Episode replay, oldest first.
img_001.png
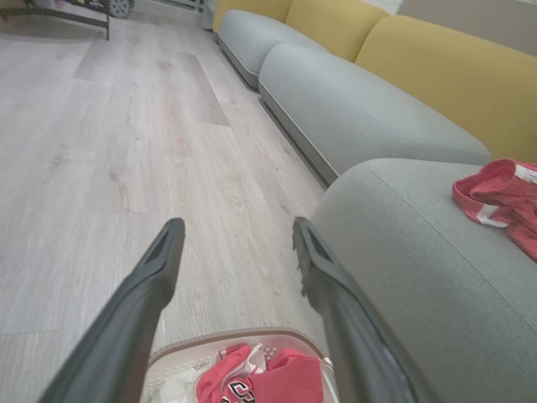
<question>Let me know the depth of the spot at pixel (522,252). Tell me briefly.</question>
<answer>The spot at pixel (522,252) sits 0.436 m from the camera.</answer>
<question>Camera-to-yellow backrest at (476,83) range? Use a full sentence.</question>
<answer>Judging by eye, the yellow backrest at (476,83) is 1.145 m from the camera.</answer>
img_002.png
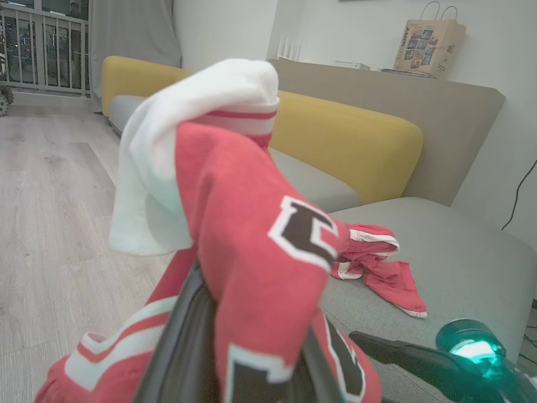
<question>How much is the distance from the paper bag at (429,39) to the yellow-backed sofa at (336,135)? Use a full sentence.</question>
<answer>The distance of the paper bag at (429,39) from the yellow-backed sofa at (336,135) is about 0.737 m.</answer>
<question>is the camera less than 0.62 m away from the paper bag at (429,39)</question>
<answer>no</answer>
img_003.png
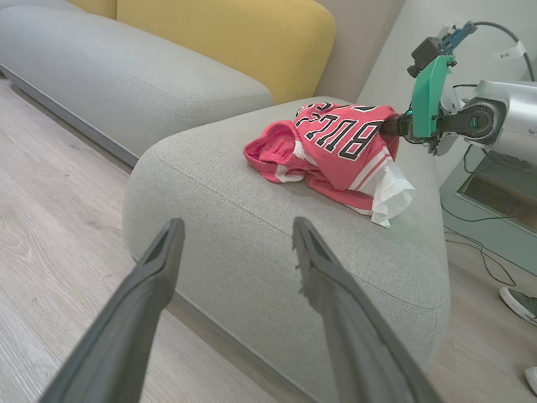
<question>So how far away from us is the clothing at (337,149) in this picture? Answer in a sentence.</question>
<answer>The distance between the camera and the clothing at (337,149) comes out to 0.371 m.</answer>
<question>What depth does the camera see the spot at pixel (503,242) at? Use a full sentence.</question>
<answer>Relative to the camera, the spot at pixel (503,242) sits at a depth of 1.243 m.</answer>
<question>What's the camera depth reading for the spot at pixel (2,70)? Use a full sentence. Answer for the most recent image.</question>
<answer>The picture puts the spot at pixel (2,70) at a depth of 1.056 m.</answer>
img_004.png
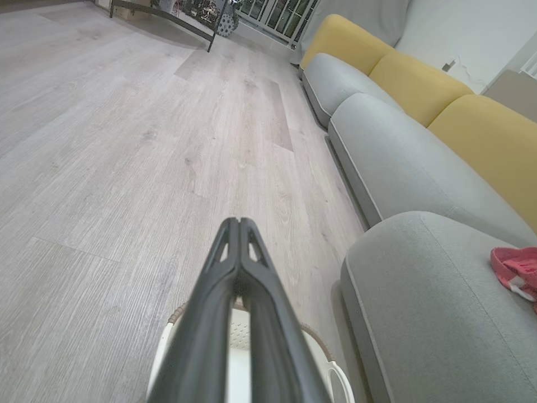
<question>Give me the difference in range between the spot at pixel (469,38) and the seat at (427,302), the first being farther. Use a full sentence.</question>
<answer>Along the viewing axis, the spot at pixel (469,38) lies beyond the seat at (427,302) by 1.646 m.</answer>
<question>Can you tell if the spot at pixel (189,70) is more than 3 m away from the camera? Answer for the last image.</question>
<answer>no</answer>
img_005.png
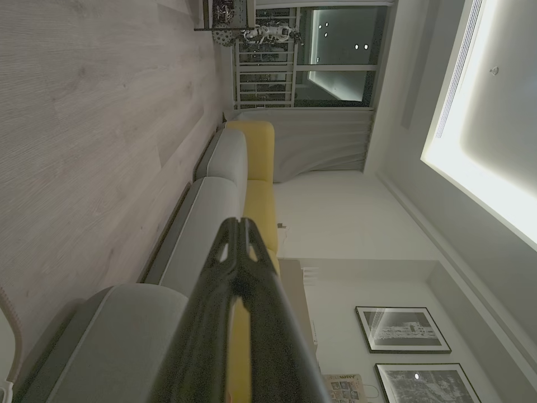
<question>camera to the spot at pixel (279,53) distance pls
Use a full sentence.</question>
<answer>Measured from the camera, the spot at pixel (279,53) is 3.491 m away.</answer>
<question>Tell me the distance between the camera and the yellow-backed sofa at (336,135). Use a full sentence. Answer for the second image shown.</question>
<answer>Relative to the camera, the yellow-backed sofa at (336,135) sits at a depth of 1.390 m.</answer>
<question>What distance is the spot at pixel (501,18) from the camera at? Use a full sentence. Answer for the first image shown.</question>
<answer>The range from the camera to the spot at pixel (501,18) is 1.313 m.</answer>
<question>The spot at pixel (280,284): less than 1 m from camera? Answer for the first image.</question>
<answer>yes</answer>
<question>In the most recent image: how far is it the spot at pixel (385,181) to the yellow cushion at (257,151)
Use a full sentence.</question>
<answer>The 3D distance between the spot at pixel (385,181) and the yellow cushion at (257,151) comes to 2.102 m.</answer>
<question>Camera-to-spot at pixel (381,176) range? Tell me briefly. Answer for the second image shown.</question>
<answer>The depth of the spot at pixel (381,176) is 1.257 m.</answer>
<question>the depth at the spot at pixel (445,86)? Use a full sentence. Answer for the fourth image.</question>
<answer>Seen from the camera, the spot at pixel (445,86) lies at a depth of 1.794 m.</answer>
